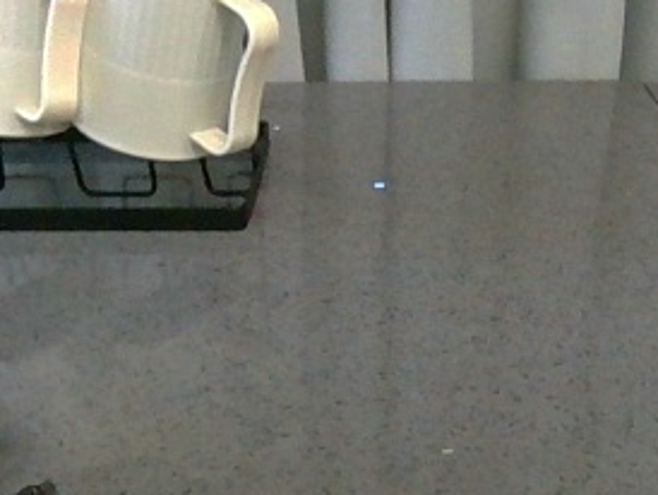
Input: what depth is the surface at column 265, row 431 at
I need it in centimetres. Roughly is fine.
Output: Roughly 36 cm from the viewpoint.
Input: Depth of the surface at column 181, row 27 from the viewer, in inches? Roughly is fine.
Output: Roughly 17 in.
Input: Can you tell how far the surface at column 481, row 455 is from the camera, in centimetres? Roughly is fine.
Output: Its depth is about 34 cm.
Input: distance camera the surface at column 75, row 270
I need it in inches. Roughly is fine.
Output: It's roughly 19 in from the lens.
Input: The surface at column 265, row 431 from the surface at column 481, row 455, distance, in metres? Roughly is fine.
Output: approx 0.08 m
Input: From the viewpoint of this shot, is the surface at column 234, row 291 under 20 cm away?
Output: No.
